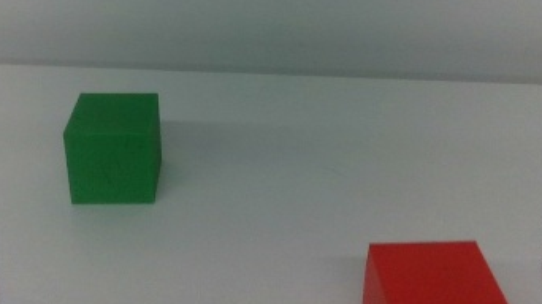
The red cube at (433, 300) is the target. Which way does the green cube at (113, 127) have to move in the image to reach it, right or left? -> right
Image question: is the green cube at (113, 127) up or down from the red cube at (433, 300)? -> up
Would 5 in of travel straight ahead put the fingertips short of the green cube at (113, 127)? Reply YES or NO. -> YES
